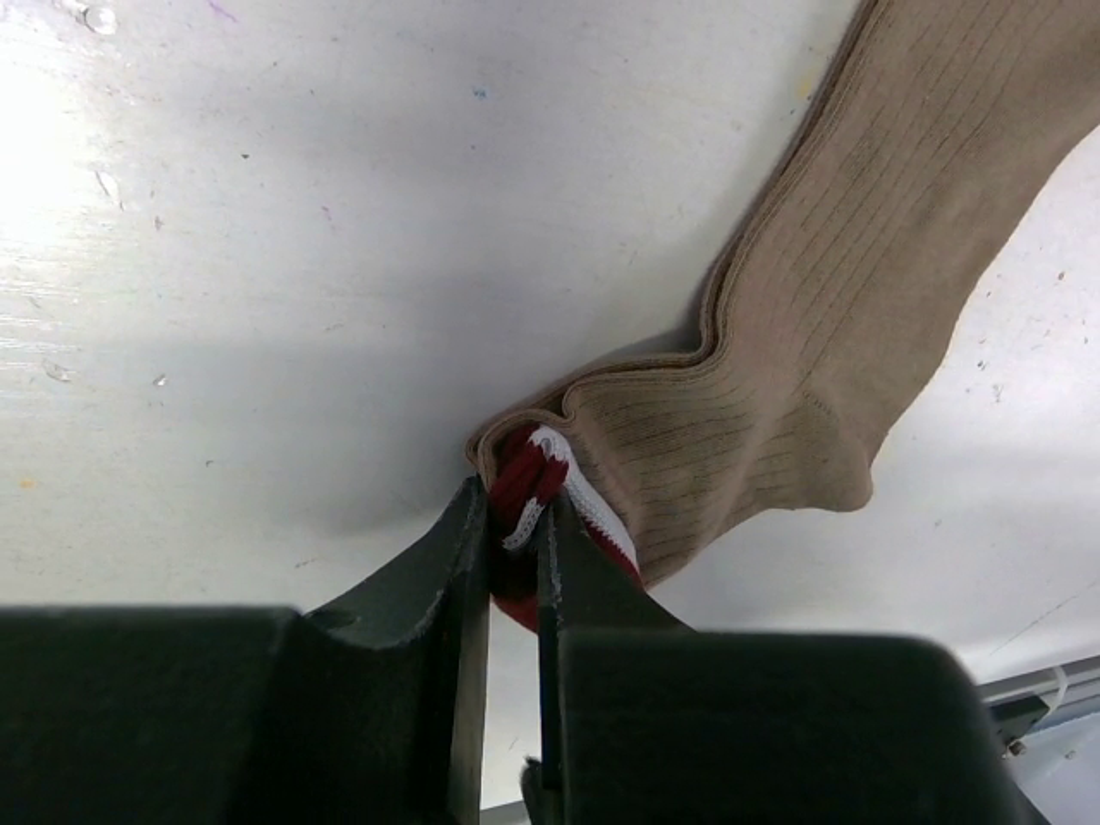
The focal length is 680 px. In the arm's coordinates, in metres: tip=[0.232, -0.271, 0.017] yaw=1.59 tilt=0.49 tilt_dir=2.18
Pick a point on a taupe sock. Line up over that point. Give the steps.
Taupe sock: pixel (953, 103)
Spot straight below the gripper: (520, 496)
Gap right in the image ≈ 0.101 m
Gap up in the image ≈ 0.073 m
Image right, in the arm's axes = (cos(yaw), sin(yaw)) = (cos(1.59), sin(1.59)) = (-0.019, 1.000)
Image up, in the arm's axes = (-sin(yaw), cos(yaw)) = (-1.000, -0.019)
Move = gap right × image right + gap up × image up = 0.101 × (-0.019, 1.000) + 0.073 × (-1.000, -0.019) = (-0.075, 0.100) m
New position = tip + move = (0.232, -0.271) + (-0.075, 0.100) = (0.157, -0.171) m
Distance to move = √((-0.075)² + 0.100²) = 0.125 m
Lined up before moving (within 0.02 m)? 0.125 ≥ 0.02, so no
